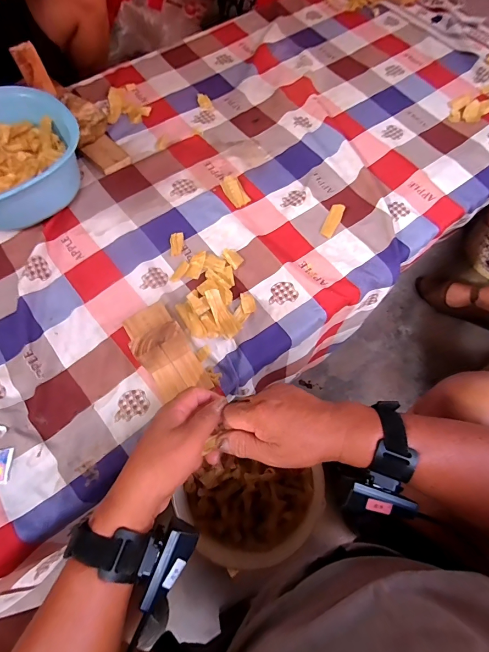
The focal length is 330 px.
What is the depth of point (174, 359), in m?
0.429
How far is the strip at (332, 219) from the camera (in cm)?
61.4
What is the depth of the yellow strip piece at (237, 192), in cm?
64.1
